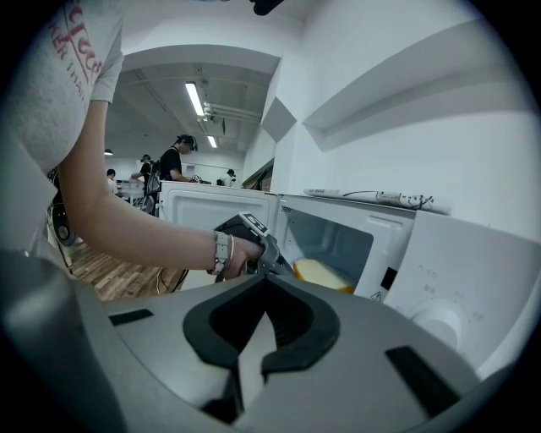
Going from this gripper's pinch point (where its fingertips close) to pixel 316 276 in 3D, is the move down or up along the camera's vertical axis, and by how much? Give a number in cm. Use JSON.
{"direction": "down", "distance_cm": 9.2}

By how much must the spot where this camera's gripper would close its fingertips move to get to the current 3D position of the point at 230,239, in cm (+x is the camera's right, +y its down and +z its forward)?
(-5.2, -1.5, 7.8)

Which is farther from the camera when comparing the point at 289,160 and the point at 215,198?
the point at 289,160

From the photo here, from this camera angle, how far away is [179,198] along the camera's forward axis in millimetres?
325

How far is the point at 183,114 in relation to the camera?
8.968 feet

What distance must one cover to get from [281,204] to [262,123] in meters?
0.943

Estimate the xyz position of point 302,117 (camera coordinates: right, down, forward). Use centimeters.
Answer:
(19.9, -59.3, 65.8)

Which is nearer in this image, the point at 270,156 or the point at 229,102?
the point at 270,156

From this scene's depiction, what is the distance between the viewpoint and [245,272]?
18.1cm

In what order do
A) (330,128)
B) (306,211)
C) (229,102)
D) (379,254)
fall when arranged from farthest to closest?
(229,102) → (330,128) → (306,211) → (379,254)

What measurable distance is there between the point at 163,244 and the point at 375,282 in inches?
10.05

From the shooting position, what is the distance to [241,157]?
4.249 meters

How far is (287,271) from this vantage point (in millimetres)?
246

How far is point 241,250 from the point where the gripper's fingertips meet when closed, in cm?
8.6

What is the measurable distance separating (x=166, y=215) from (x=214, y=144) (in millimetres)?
4705

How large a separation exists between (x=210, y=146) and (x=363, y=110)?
478.0 cm

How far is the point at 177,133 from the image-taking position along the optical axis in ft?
10.683

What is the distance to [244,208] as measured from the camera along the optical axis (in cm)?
37.2

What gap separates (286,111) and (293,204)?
2.319ft

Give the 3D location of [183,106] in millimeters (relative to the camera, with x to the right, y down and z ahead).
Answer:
(-2327, -2881, 2419)

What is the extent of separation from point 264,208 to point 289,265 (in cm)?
18.5

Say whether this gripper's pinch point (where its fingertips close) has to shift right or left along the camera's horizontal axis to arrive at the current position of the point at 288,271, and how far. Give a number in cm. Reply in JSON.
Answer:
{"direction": "right", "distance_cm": 4.6}

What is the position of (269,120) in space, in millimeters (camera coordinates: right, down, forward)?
(-3, -721, 853)

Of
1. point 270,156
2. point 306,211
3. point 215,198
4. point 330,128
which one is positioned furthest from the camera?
point 270,156

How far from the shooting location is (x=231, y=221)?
22.5 centimetres

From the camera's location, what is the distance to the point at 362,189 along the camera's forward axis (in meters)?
0.462

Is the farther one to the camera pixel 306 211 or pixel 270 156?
pixel 270 156
